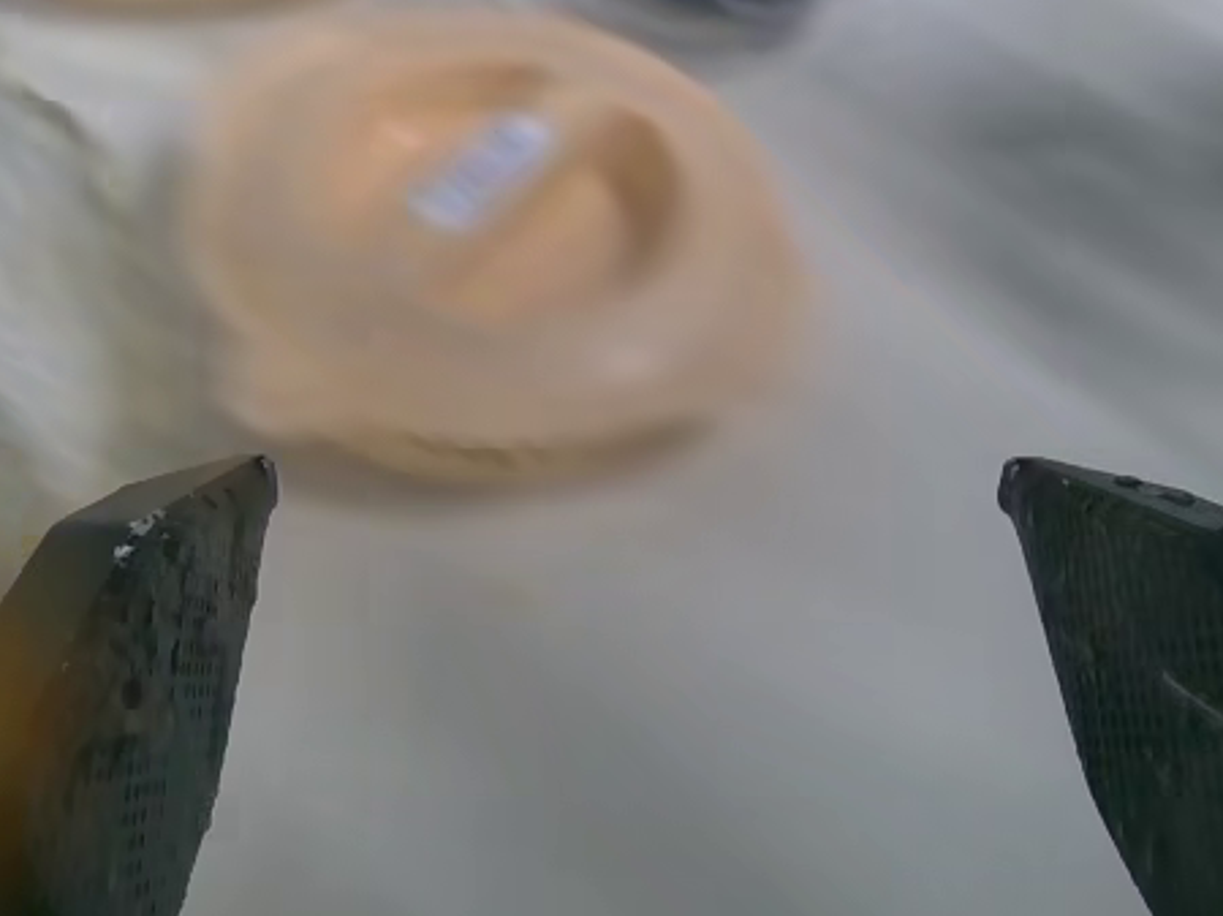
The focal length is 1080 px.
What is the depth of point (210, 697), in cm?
8.1
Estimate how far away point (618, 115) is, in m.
0.24
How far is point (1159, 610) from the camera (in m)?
0.08
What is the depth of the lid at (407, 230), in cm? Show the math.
Real size ≈ 12.9 cm
Endpoints: (188, 238), (778, 218)
Apparent size = √((778 − 188)² + (238 − 218)²) = 590 px
Distance = focal length × real size ÷ apparent size = 1080 × 12.9 ÷ 590 = 23.6 cm
